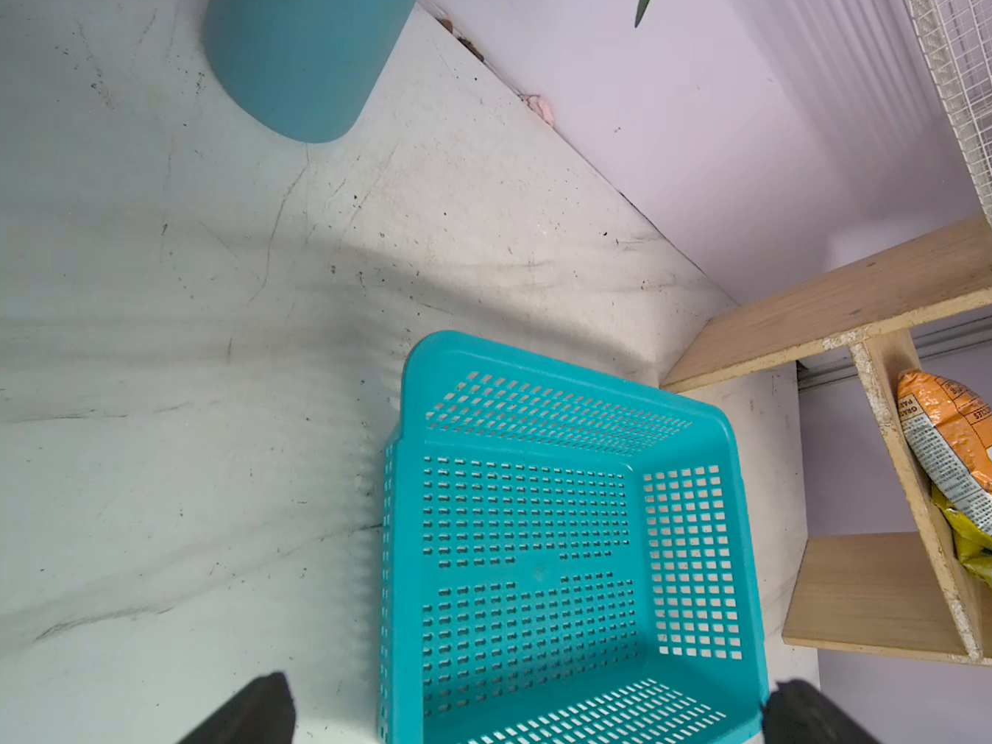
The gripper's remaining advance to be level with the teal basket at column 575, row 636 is 25 centimeters.
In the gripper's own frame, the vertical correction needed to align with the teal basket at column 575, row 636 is 26 centimeters down.
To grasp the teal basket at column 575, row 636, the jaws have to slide right.
